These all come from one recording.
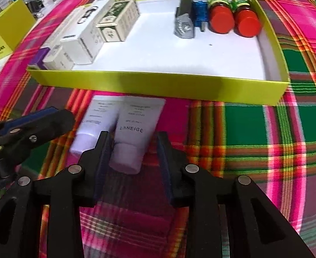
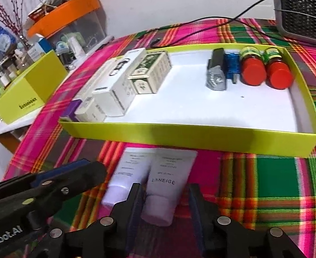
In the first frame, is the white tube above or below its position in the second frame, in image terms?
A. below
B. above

B. above

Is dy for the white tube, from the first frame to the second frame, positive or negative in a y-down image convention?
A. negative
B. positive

B. positive

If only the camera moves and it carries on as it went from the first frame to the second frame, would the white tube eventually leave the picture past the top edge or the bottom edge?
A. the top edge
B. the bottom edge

B. the bottom edge

